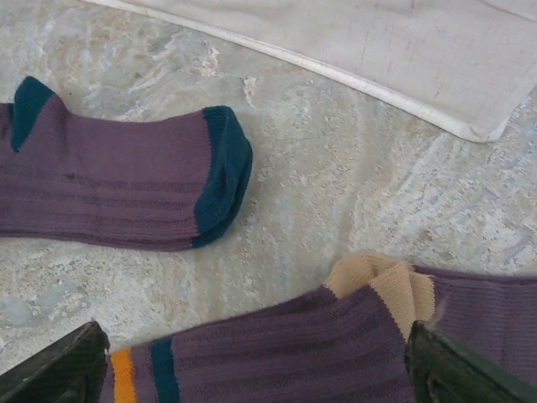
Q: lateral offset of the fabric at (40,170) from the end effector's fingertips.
13 cm left
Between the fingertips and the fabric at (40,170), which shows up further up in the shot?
the fabric at (40,170)
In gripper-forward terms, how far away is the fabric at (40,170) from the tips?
13 cm
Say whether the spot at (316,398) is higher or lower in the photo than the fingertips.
lower
